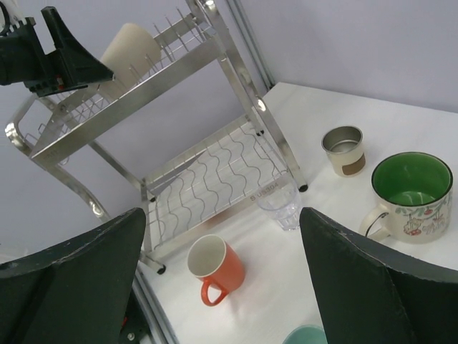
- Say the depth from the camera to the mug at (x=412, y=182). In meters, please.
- 0.462 meters
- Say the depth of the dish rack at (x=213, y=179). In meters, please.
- 0.708 meters
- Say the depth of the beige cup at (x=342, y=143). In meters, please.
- 0.579 meters
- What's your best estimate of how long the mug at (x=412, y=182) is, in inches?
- 5.6 inches
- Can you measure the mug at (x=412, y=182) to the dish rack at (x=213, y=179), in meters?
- 0.423 meters
